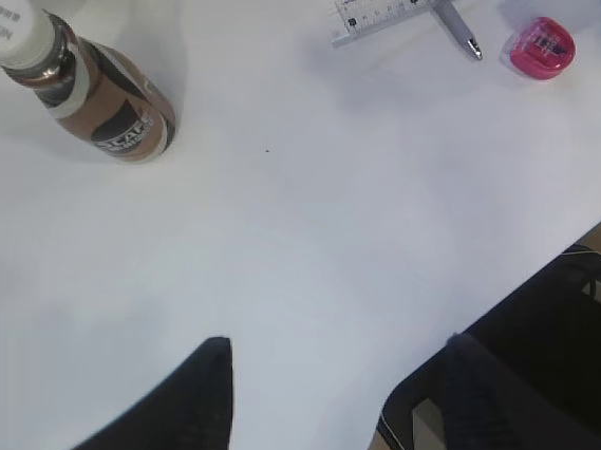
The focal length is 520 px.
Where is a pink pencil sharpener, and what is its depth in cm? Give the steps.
Pixel: (544, 50)
Edges: (523, 31), (562, 70)
Span in the image = sqrt((562 - 523)^2 + (70 - 31)^2) = 55 px
True span ≈ 4.1 cm
Depth = focal length * true span / span in the image = 520 * 4.1 / 55 = 38.8 cm
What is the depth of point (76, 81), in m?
0.268
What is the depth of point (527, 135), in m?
0.389
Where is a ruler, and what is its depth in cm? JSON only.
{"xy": [356, 18], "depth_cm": 39.7}
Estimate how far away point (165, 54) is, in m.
0.397
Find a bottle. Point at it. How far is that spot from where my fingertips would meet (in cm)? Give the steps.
Where the fingertips would meet: pixel (337, 373), depth ≈ 12.0 cm
Bottle: pixel (96, 94), depth ≈ 28.4 cm
Forward = object depth - fingertip depth = 28.4 - 12.0 = 16.4 cm
Right of the fingertips ≈ -12.8 cm
Down from the fingertips ≈ -10.9 cm
Distance = sqrt(forward^2 + right^2 + down^2) = sqrt(16.4^2 + (-12.8)^2 + (-10.9)^2) = 23.5 cm
